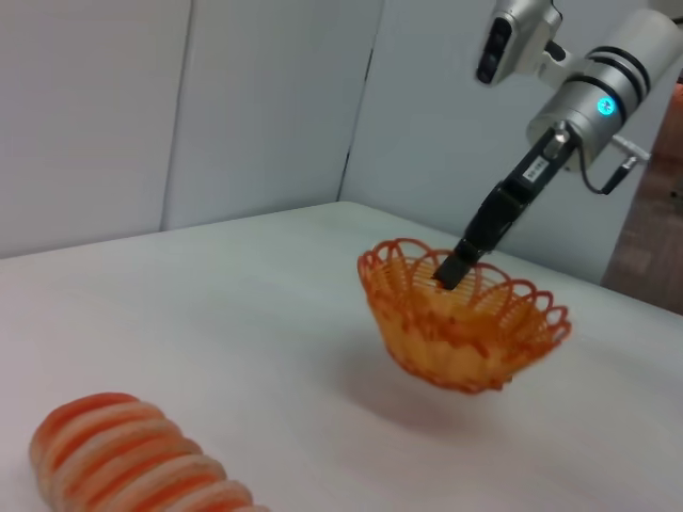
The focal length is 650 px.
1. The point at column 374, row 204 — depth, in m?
roughly 0.945 m
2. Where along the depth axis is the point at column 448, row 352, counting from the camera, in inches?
roughly 14.8 in
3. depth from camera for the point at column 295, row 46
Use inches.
roughly 28.5 in
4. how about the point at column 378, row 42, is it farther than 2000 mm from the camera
nope
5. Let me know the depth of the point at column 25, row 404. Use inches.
roughly 13.2 in
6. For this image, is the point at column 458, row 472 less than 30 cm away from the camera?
nope
